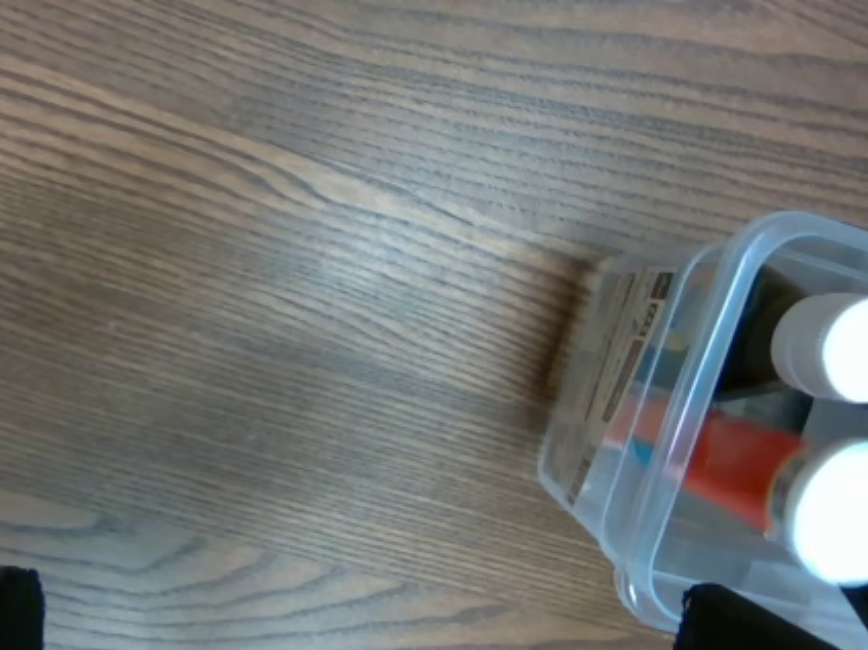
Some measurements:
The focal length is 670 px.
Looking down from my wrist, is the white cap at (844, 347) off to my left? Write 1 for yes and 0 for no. 0
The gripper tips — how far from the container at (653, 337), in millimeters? 163
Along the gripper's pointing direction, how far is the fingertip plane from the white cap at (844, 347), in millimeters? 92
